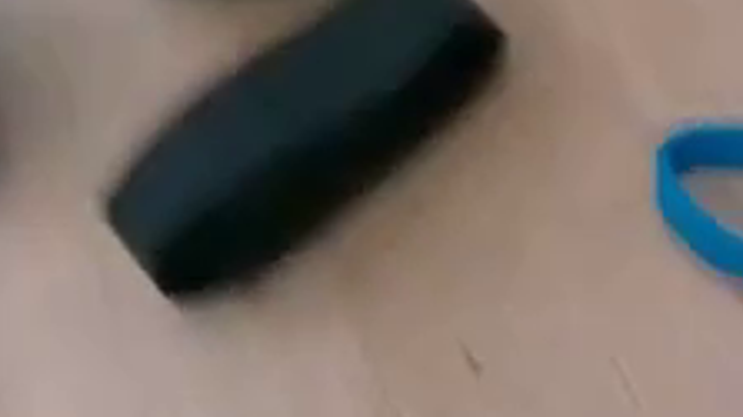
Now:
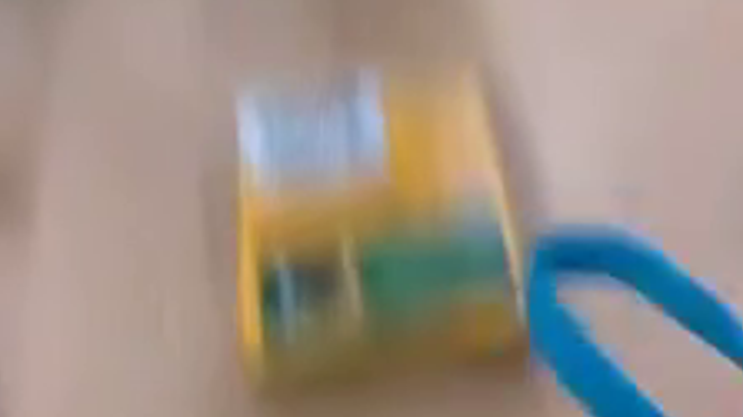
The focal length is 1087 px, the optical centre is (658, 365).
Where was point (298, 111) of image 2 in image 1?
out of view
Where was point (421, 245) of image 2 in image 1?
out of view
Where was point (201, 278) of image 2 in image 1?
out of view
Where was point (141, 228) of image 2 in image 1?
out of view
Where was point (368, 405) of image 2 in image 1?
out of view
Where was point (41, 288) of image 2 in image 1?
out of view
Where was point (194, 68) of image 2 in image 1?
out of view
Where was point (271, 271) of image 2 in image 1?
out of view
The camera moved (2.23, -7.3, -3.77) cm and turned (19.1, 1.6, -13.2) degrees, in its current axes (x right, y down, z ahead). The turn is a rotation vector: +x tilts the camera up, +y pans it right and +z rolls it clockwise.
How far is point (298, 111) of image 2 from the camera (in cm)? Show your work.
In image 1: out of view, so can't triangulate
Estimated depth ≈ 32.2 cm
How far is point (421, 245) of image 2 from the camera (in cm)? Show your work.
In image 1: out of view, so can't triangulate
Estimated depth ≈ 28.4 cm
